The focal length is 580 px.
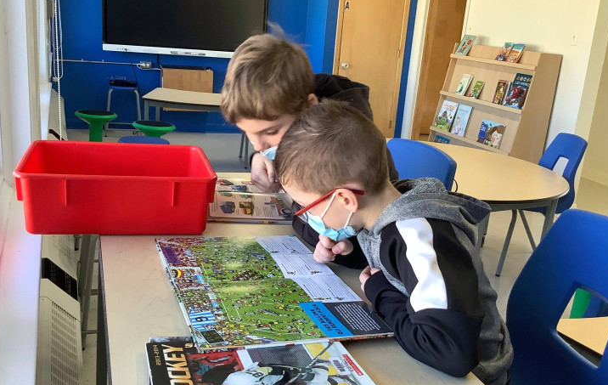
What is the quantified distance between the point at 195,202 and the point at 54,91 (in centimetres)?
430

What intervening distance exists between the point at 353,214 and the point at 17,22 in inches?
56.3

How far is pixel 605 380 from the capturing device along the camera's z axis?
1.17 metres

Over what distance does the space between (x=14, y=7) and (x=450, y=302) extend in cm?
171

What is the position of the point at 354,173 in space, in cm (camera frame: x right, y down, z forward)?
(9, -3, 103)

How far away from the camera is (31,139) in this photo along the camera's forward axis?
6.22 ft

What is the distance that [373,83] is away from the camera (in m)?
6.45

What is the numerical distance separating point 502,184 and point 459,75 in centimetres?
308

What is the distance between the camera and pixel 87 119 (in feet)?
14.3

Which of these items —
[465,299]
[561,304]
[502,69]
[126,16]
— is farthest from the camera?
[126,16]

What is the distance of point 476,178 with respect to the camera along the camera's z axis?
2625 millimetres

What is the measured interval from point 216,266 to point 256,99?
0.41 m

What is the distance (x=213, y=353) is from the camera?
2.71 feet

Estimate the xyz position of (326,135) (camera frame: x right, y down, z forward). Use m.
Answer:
(0.04, -0.10, 1.03)

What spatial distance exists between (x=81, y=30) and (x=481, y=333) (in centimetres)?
597

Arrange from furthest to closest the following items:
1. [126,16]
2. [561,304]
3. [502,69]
[126,16], [502,69], [561,304]

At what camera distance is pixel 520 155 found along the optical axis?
473cm

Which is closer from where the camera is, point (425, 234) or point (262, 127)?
point (425, 234)

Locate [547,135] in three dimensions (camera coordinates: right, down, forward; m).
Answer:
(1.97, -0.46, 4.69)

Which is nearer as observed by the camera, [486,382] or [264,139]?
[486,382]

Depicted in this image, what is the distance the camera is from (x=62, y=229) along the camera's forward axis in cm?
121

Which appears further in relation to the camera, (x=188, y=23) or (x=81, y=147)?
(x=188, y=23)

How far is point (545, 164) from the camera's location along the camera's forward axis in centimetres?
332
